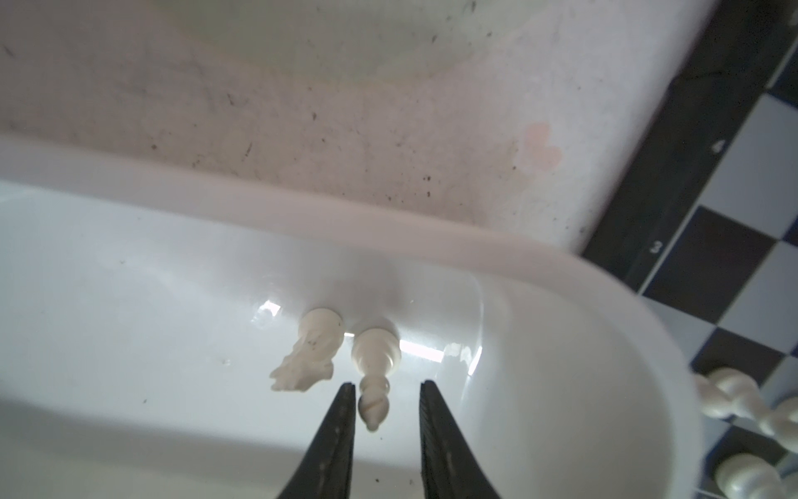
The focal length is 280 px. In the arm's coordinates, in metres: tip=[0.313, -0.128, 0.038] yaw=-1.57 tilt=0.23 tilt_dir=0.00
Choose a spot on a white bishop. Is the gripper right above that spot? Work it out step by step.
White bishop: at (373, 403)
Spot straight below the gripper: (387, 402)
Error right in the image ≈ -0.004 m
Error up in the image ≈ 0.005 m
Image right, in the arm's axes = (cos(yaw), sin(yaw)) = (cos(-1.57), sin(-1.57)) = (0.001, -1.000)
Image up, in the arm's axes = (-sin(yaw), cos(yaw)) = (1.000, 0.001)
Move = error right · image right + error up · image up = -0.004 · (0.001, -1.000) + 0.005 · (1.000, 0.001) = (0.005, 0.004) m
Goal = tip + move = (0.313, -0.128) + (0.005, 0.004) = (0.318, -0.124) m
Length of the move = √(0.005² + 0.004²) = 0.006 m
Lined up (within 0.02 m)? 0.006 < 0.02, so yes
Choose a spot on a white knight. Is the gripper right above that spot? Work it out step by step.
White knight: at (309, 359)
Spot straight below the gripper: (387, 402)
Error right in the image ≈ -0.026 m
Error up in the image ≈ 0.014 m
Image right, in the arm's axes = (cos(yaw), sin(yaw)) = (cos(-1.57), sin(-1.57)) = (0.001, -1.000)
Image up, in the arm's axes = (-sin(yaw), cos(yaw)) = (1.000, 0.001)
Move = error right · image right + error up · image up = -0.026 · (0.001, -1.000) + 0.014 · (1.000, 0.001) = (0.014, 0.026) m
Goal = tip + move = (0.313, -0.128) + (0.014, 0.026) = (0.327, -0.102) m
Length of the move = √(0.014² + 0.026²) = 0.030 m
Lined up (within 0.02 m)? 0.030 ≥ 0.02, so no
